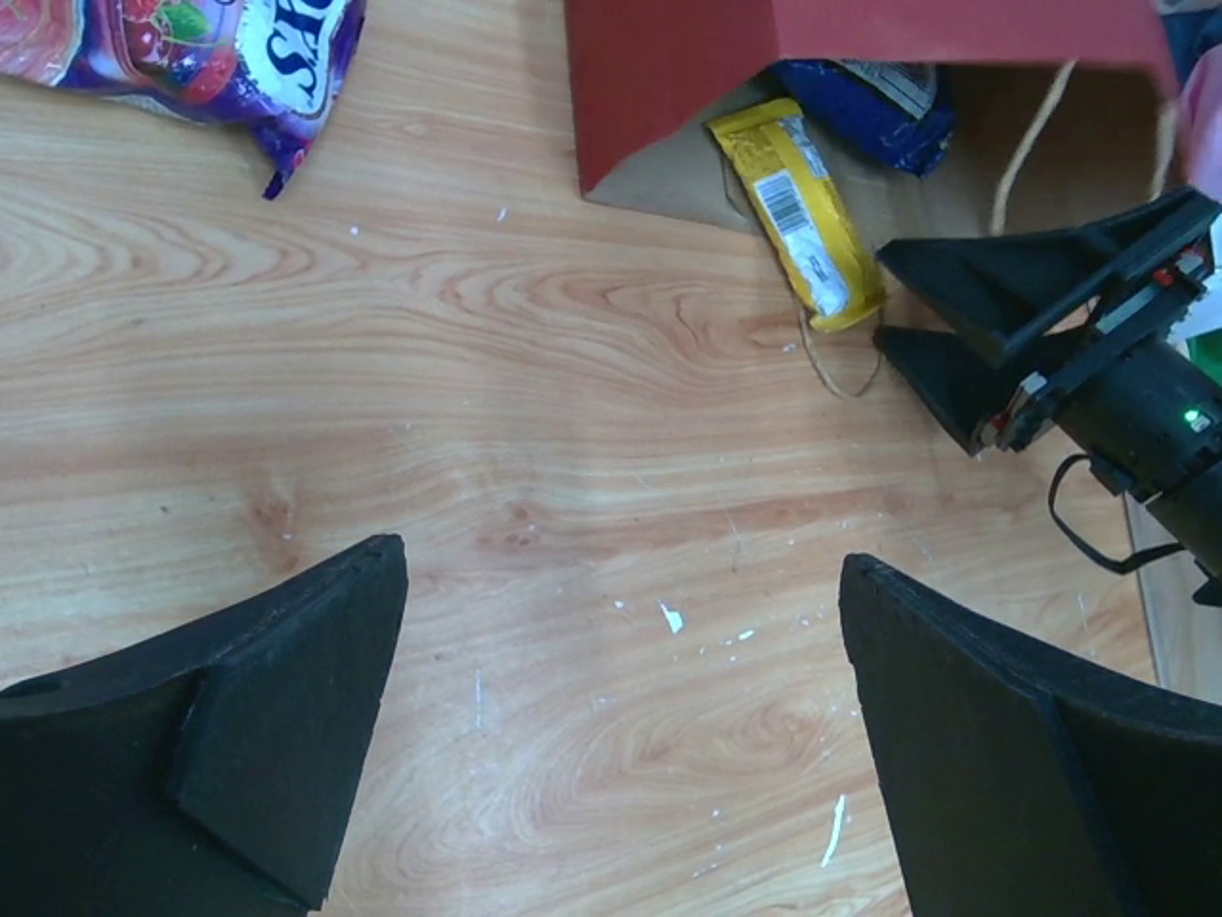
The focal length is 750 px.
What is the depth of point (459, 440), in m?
0.294
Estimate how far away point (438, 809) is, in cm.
26.7
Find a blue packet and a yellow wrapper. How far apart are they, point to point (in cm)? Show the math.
Blue packet: at (892, 109), depth ≈ 40.2 cm
Yellow wrapper: at (833, 272), depth ≈ 39.0 cm
Gap across the image ≈ 9.9 cm
Depth gap = 40.2 - 39.0 = 1.2 cm
Total distance = sqrt(gap across the image^2 + depth gap^2) = sqrt(9.9^2 + 1.2^2) = 10.0 cm
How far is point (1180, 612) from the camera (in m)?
0.518
